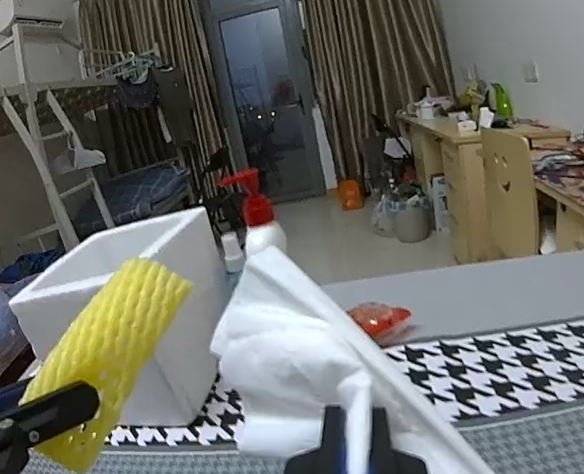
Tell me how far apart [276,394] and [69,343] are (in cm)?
11.2

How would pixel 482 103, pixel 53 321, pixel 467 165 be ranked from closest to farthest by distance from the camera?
pixel 53 321, pixel 467 165, pixel 482 103

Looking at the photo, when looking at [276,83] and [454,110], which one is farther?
[276,83]

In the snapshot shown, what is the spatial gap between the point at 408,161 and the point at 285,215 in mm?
1247

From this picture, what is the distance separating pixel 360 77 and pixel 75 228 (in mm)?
2736

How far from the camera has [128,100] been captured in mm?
2847

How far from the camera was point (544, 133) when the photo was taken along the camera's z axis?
5.383ft

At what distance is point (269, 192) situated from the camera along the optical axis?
13.969 ft

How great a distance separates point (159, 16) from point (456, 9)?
103.21 inches

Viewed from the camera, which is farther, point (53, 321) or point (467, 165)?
point (467, 165)

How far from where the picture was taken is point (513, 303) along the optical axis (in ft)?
1.433

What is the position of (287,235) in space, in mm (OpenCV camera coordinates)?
(-38, -14, 3269)

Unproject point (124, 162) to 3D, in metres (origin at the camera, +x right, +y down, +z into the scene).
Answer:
(-1.689, -0.796, 3.994)

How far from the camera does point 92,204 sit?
132.43 inches

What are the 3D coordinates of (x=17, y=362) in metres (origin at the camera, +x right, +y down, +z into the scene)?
(-1.412, 0.543, 1.732)

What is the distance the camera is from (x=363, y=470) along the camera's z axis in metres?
0.089

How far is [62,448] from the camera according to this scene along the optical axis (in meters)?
0.155

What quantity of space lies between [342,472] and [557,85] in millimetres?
2142

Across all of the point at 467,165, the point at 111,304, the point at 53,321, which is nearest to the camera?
the point at 111,304

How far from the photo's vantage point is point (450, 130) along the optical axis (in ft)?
6.470

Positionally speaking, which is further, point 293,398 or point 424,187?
point 424,187

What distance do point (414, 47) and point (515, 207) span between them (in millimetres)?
2925

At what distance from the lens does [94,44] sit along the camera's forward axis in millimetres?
3691
